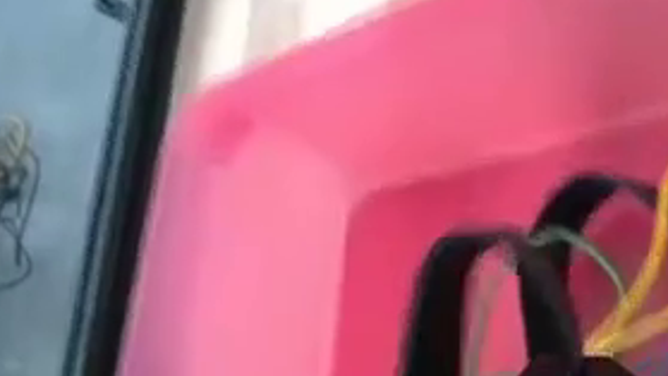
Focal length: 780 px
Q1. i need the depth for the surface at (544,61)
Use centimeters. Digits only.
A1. 19.7

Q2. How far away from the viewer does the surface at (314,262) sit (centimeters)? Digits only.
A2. 27.1

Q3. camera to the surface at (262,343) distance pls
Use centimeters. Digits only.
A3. 25.1

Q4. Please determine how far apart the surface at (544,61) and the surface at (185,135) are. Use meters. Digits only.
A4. 0.112

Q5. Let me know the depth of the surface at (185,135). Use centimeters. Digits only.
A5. 25.0

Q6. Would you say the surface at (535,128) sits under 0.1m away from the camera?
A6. no

